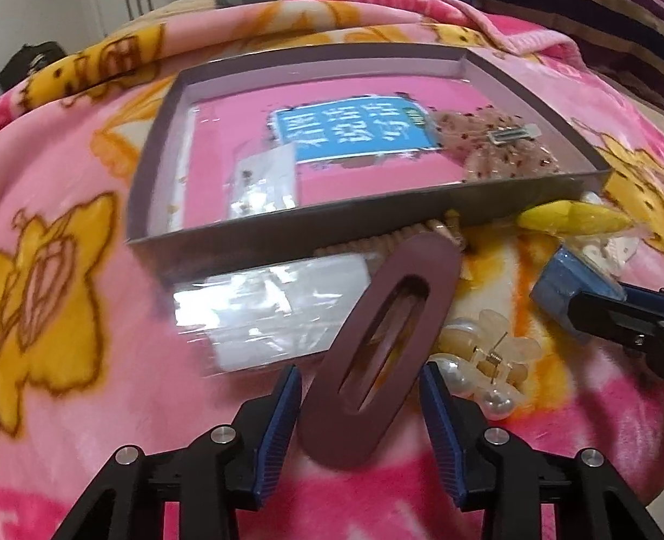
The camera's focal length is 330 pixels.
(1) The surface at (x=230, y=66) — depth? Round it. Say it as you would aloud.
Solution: Twenty-six centimetres
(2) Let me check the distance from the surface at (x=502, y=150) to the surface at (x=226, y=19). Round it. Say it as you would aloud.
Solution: Thirty-eight centimetres
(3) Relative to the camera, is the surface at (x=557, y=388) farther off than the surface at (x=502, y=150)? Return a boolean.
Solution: False
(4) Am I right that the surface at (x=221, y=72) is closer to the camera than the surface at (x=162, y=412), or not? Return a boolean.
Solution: False
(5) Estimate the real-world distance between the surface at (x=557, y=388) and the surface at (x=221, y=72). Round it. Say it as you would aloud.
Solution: Thirty-six centimetres
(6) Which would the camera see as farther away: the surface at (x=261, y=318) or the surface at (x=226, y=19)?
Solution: The surface at (x=226, y=19)
